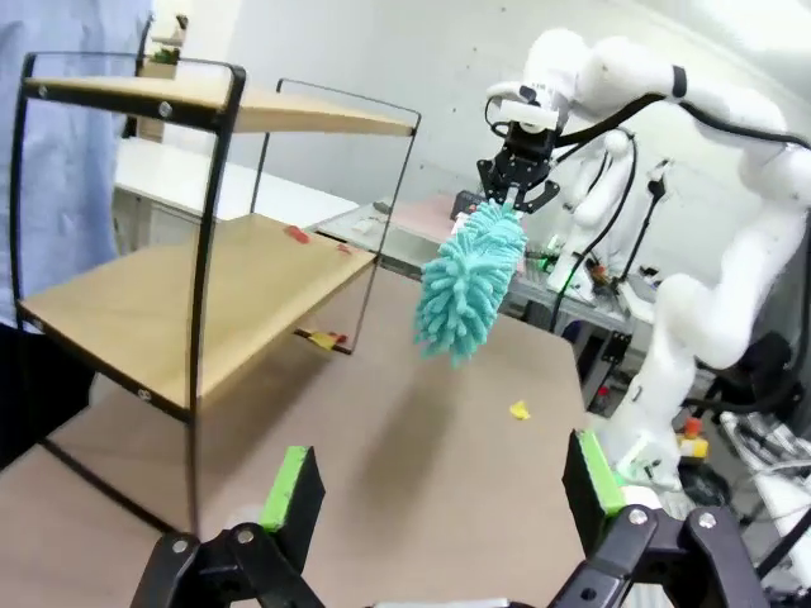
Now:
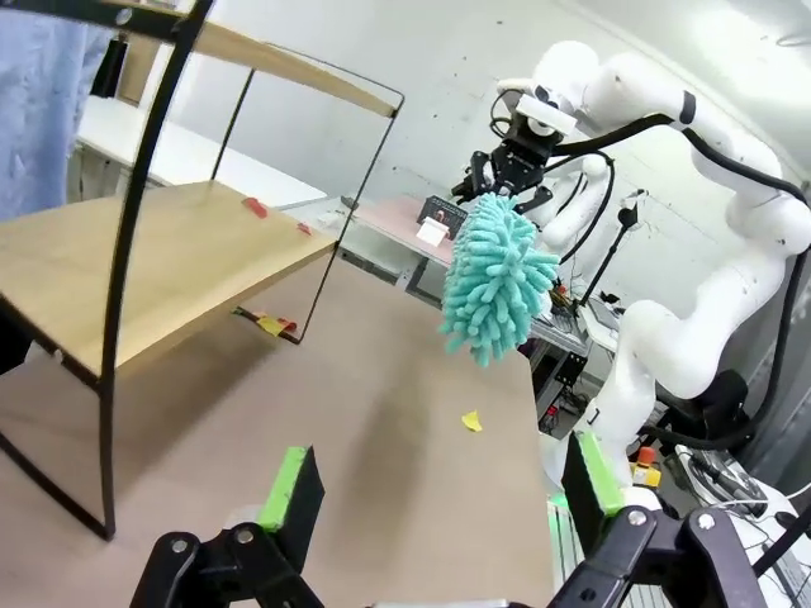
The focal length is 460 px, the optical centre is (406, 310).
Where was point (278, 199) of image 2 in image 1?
[313, 218]
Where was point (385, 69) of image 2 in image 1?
[399, 71]
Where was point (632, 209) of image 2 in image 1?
[659, 181]
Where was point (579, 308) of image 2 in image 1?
[619, 285]
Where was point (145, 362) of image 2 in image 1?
[224, 391]
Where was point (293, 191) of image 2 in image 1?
[326, 207]
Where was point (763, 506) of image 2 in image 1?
[809, 468]
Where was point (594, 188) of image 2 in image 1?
[620, 164]
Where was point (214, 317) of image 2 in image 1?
[275, 343]
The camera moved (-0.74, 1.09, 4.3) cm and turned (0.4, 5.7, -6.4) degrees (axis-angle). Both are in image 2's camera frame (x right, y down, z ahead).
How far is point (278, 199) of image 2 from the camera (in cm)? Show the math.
In image 1: (313, 218)
Lens distortion: small
Corrected for the turn = (313, 218) rotated by (-0.4, -5.7, 6.4) degrees = (276, 207)
Shift in y = 207 - 199 = 8 px, too small to triangulate
Depth by eye ≈ 121.5 cm
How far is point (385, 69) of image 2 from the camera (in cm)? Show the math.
In image 1: (399, 71)
Lens distortion: too large to triangulate
Depth by eye ≈ 317.4 cm
